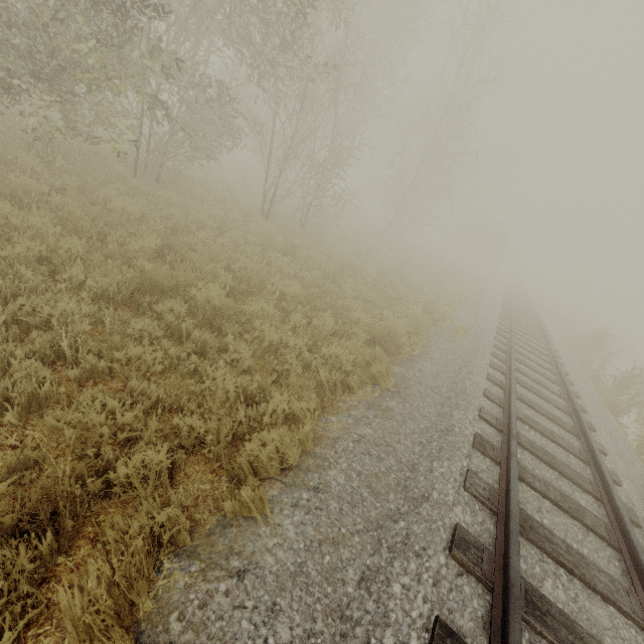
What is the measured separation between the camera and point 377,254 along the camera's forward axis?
1614 cm

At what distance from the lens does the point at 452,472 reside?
398 cm

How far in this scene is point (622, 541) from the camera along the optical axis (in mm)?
4062

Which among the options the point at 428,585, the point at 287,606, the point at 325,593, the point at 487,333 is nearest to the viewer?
the point at 287,606

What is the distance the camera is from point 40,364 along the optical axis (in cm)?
314

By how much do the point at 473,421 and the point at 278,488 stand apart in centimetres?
367

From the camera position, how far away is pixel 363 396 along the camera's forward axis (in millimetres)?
5133

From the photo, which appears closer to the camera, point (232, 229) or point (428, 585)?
point (428, 585)

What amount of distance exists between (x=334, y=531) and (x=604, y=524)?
397cm

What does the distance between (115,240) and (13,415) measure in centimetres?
445

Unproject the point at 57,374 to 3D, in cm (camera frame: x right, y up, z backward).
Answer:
(-278, -56, -339)

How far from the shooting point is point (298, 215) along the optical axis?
17.1 metres

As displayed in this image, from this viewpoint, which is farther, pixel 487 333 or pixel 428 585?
pixel 487 333

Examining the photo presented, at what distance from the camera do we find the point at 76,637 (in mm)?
1704

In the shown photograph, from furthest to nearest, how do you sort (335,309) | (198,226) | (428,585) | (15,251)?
1. (198,226)
2. (335,309)
3. (15,251)
4. (428,585)

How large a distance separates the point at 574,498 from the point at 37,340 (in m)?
7.15

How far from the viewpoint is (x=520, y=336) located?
1271 centimetres

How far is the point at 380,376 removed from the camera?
5.58m

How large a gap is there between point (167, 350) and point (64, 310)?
1.33m

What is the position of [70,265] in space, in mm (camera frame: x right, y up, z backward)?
(-4075, 923, -5227)

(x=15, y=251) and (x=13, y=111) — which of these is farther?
(x=13, y=111)

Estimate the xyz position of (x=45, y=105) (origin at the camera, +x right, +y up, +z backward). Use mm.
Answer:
(-6293, 4940, -7336)
